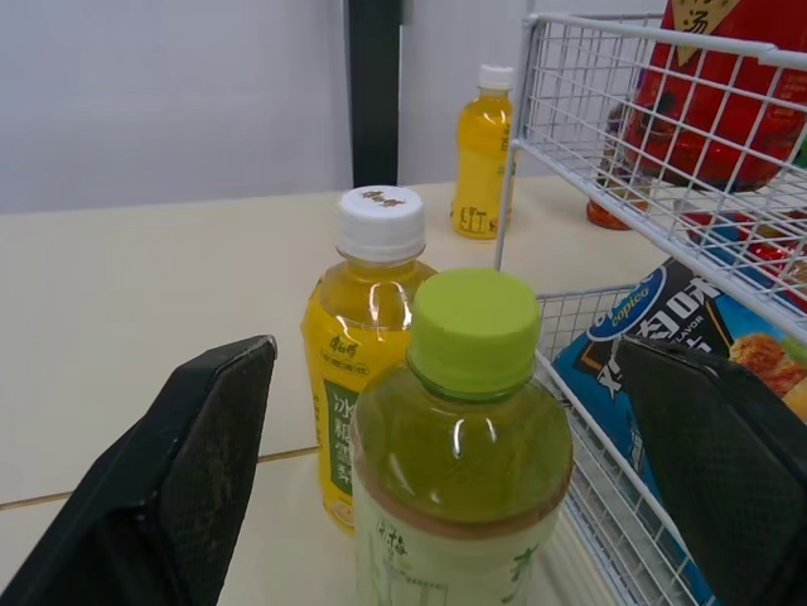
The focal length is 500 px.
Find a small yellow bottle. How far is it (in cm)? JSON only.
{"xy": [479, 159], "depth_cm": 45.3}
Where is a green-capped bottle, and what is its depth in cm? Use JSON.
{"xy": [462, 441], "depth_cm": 11.6}
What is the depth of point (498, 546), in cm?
11.8
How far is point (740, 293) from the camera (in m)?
0.132
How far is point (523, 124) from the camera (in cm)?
22.3
